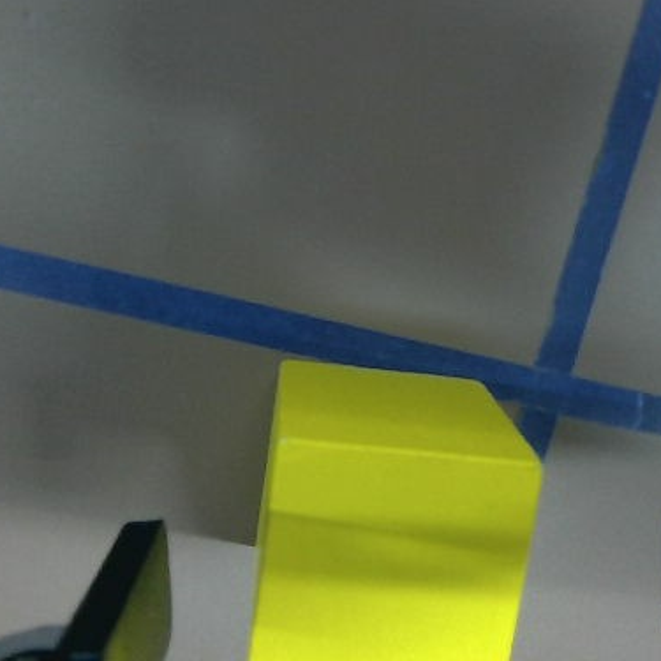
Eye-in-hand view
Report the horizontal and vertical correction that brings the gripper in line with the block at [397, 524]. To point right at the block at [397, 524], I need to shift 0.1 in left and 0.3 in up.
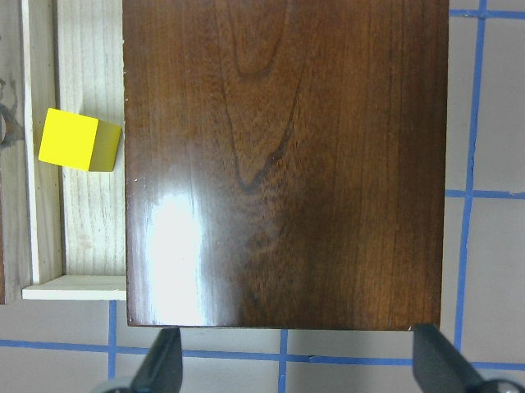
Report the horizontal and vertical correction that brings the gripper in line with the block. To point right at the block, I need to shift 7.3 in left and 3.4 in up.
